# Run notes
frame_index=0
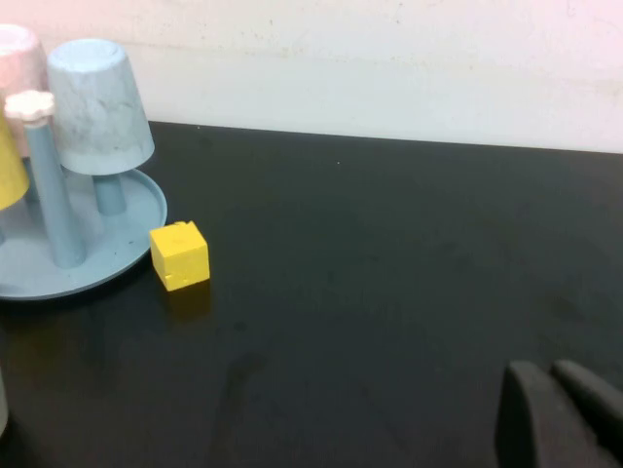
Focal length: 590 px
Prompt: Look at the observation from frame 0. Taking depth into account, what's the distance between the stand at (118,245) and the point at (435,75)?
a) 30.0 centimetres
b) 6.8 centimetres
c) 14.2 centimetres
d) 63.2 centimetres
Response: a

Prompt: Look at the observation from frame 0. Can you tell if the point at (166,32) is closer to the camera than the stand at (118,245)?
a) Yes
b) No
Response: b

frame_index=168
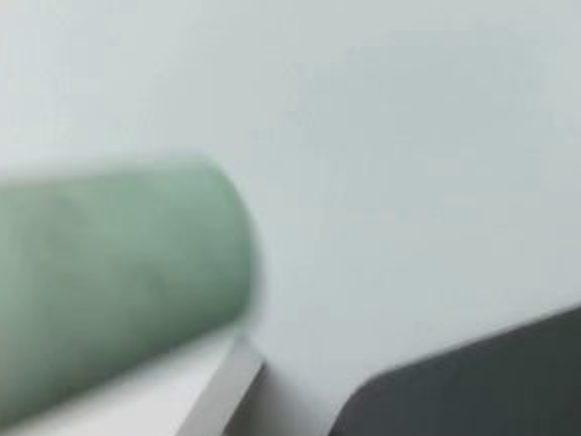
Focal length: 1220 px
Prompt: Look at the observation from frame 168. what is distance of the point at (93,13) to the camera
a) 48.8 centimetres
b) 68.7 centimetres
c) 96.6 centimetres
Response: b

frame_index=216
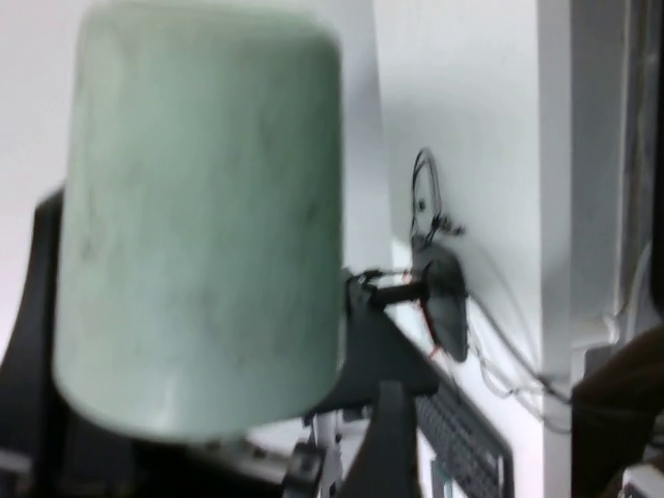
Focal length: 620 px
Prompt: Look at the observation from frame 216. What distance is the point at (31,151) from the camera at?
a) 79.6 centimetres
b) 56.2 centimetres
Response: a

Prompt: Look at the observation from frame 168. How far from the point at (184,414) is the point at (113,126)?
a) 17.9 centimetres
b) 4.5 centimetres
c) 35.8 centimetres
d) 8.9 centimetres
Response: a

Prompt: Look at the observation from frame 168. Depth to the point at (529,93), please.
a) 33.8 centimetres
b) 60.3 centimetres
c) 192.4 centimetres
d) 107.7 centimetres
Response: b

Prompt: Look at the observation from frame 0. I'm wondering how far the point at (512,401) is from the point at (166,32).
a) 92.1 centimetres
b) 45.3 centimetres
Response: b

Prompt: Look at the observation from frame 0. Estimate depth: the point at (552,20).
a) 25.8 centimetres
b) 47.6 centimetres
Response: b

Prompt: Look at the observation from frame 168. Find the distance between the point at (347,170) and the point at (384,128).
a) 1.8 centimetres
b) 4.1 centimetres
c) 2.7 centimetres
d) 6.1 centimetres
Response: b

